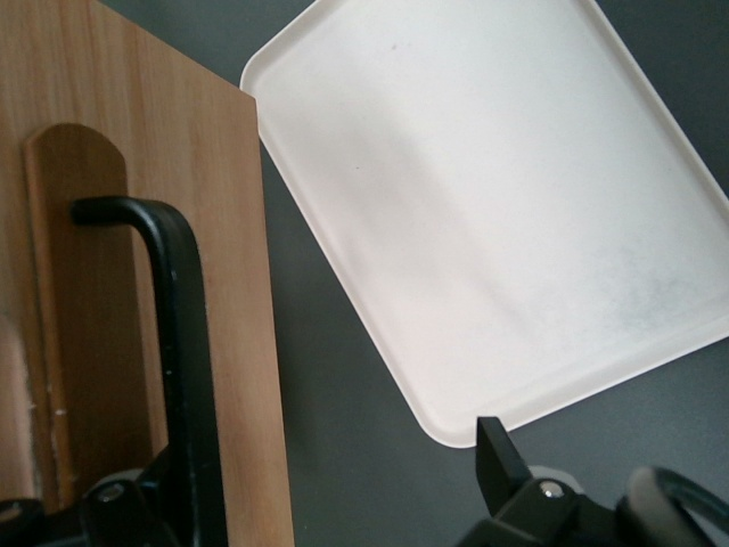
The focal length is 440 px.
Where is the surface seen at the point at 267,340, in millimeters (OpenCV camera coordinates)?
(-51, 33, 217)

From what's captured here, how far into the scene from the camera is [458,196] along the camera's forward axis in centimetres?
35.1

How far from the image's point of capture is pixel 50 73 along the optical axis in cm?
13.0

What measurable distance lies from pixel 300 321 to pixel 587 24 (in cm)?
32.8

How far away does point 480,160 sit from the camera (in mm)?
344

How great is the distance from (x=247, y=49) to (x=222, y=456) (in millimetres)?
364

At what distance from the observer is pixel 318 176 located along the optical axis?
387 mm

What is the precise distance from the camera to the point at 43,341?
11.8cm

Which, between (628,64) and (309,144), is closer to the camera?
(628,64)

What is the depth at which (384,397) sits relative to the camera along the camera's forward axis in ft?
1.260

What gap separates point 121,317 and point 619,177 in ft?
1.064

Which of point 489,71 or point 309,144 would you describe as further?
point 309,144

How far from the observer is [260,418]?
202 millimetres

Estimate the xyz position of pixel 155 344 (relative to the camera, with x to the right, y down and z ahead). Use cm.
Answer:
(-7.4, 2.4, 15.0)

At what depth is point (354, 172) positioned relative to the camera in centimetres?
37.7

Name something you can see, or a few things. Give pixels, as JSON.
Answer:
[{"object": "black wire handle", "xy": [171, 342]}]

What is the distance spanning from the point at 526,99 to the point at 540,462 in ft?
0.928

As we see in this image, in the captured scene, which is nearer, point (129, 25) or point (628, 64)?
point (129, 25)
